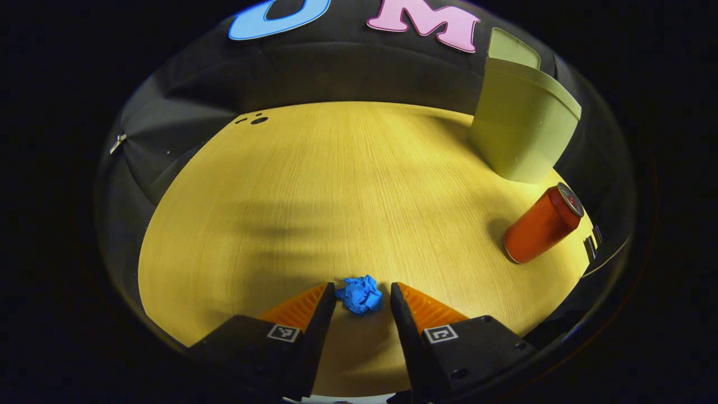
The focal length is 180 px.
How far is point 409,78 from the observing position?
0.406 metres

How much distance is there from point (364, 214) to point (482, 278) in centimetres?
16.0

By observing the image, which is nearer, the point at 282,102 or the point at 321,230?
the point at 321,230

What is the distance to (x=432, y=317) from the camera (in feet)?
0.254

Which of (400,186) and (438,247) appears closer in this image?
(438,247)

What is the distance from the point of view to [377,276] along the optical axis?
0.507 ft

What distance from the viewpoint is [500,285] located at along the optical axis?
140mm

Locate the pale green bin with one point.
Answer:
[519, 123]

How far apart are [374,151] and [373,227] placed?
0.162 meters

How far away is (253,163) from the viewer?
0.261m

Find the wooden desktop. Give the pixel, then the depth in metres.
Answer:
(336, 191), 0.225 metres

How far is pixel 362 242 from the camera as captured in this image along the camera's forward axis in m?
0.179

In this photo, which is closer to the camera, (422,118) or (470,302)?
(470,302)

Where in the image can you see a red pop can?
(542, 224)

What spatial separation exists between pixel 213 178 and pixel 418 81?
2.016ft

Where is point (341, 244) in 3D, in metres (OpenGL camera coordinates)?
(-0.019, -0.044, -0.176)

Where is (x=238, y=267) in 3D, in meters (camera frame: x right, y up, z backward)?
(-0.129, -0.074, -0.147)

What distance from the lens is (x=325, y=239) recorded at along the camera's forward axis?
0.178 metres

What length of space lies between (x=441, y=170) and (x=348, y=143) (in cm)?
16.9

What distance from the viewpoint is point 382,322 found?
0.378 feet

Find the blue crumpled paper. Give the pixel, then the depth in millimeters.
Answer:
[360,293], 120 millimeters
